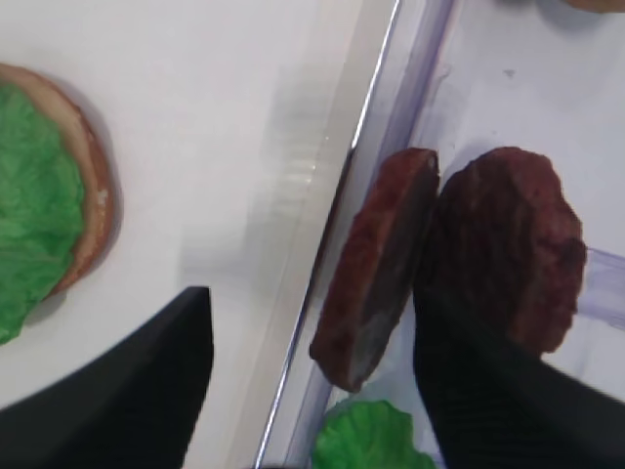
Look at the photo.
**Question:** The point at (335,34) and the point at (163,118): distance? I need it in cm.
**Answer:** 8.2 centimetres

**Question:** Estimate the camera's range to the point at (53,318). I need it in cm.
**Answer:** 21.1 centimetres

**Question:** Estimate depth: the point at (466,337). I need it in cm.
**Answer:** 9.1 centimetres

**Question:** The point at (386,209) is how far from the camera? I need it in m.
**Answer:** 0.144 metres

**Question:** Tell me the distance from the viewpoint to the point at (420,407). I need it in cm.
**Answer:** 24.5 centimetres

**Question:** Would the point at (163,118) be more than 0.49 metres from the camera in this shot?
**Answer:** no

